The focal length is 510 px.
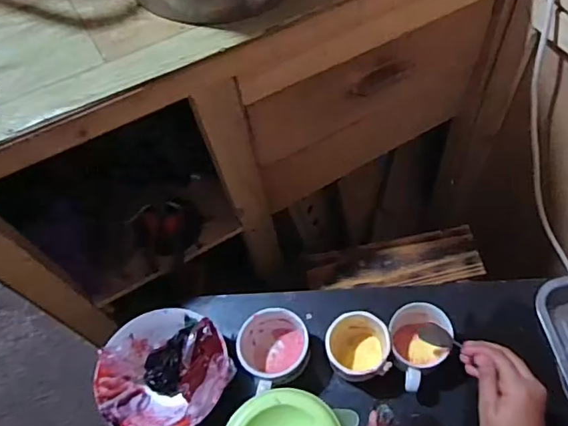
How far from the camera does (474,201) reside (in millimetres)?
999

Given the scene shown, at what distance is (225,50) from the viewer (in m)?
0.560

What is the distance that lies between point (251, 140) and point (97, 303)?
34.3 cm

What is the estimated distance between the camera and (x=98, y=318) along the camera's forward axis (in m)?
0.807

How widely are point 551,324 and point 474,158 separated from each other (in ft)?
1.393

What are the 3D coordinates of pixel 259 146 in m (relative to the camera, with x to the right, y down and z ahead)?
(-0.026, -0.088, 0.709)

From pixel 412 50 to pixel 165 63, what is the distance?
345mm

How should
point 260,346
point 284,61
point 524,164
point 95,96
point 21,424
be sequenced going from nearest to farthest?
point 95,96 < point 284,61 < point 260,346 < point 524,164 < point 21,424

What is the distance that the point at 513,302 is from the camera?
0.652 metres

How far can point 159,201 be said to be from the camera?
79.8 centimetres

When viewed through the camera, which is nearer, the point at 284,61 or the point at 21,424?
the point at 284,61

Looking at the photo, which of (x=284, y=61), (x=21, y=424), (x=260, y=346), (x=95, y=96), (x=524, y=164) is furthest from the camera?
(x=21, y=424)

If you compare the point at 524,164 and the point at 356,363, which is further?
the point at 524,164

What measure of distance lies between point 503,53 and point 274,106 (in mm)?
395

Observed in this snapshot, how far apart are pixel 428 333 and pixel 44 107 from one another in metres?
0.471

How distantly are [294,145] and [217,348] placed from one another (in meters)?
0.297

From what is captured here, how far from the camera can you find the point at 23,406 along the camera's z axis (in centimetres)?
147.3

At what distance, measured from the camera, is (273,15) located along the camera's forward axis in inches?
22.50

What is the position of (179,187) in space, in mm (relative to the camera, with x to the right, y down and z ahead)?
(-147, -36, 794)

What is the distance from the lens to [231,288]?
1057 mm

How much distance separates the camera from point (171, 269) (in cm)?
81.3

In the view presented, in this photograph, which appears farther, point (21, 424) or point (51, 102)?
point (21, 424)

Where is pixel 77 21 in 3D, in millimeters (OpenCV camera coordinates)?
(-212, -202, 599)
